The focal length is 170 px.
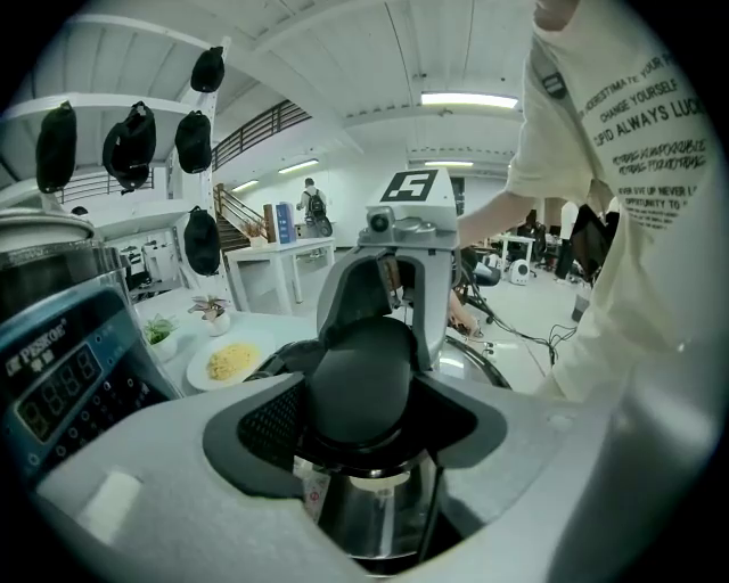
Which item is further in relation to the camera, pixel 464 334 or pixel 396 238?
pixel 464 334

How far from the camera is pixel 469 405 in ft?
0.163

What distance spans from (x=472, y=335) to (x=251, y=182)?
20.835 feet

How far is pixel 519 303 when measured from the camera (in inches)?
67.56

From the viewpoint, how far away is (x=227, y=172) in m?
3.711

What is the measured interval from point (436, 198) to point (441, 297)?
8.9 centimetres

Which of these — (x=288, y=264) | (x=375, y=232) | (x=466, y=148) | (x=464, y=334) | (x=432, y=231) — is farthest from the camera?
(x=466, y=148)

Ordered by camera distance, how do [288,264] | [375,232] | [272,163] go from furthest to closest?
[272,163], [288,264], [375,232]

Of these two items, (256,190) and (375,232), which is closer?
(375,232)

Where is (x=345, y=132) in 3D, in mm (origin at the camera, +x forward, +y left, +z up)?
(2521, 251, 2886)

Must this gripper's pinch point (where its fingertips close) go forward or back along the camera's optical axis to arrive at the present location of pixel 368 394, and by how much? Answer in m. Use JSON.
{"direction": "back", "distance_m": 0.042}

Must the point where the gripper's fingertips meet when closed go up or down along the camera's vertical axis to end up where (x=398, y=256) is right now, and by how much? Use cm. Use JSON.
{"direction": "up", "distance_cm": 8.2}

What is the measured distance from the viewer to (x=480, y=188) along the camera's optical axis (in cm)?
429.8

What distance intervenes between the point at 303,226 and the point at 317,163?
1.867 metres

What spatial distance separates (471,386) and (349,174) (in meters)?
4.723

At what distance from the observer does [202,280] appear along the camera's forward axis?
56.8 cm

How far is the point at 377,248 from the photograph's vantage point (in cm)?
16.3

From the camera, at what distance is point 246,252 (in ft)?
3.565

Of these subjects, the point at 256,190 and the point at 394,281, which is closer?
the point at 394,281

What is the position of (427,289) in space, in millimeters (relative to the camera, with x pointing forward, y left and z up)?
(113, -47, -1)

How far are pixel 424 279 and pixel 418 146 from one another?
5046 millimetres

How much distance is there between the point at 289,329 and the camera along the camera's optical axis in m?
0.327

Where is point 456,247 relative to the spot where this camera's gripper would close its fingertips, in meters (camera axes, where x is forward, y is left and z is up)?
(0.023, -0.074, 0.088)

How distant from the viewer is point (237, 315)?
0.379m

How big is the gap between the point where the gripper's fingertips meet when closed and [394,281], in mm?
99

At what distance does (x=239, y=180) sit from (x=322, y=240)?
5.340m

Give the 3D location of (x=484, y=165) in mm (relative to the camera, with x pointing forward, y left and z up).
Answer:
(3611, -3548, 3500)
